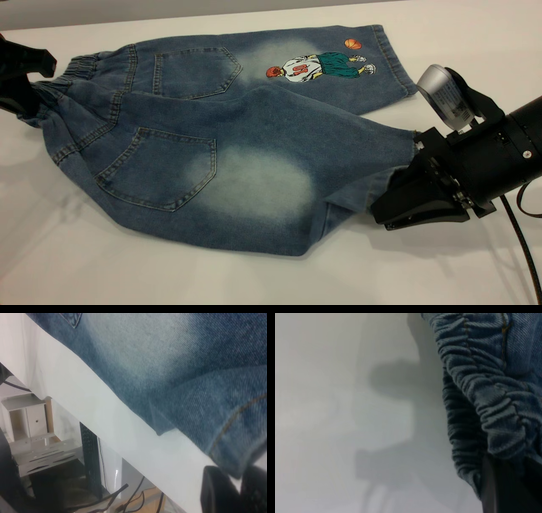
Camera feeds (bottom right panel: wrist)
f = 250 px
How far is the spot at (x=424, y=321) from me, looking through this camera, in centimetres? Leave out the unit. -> 20.9
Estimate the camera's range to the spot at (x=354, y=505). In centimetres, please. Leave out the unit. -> 21.8
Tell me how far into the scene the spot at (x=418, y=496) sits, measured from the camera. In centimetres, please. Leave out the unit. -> 21.7
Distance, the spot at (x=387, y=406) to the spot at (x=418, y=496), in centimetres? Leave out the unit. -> 8.0
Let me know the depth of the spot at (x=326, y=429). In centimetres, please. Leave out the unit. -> 21.4
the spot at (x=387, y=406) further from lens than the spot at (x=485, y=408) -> yes
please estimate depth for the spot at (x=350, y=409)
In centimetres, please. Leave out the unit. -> 21.3
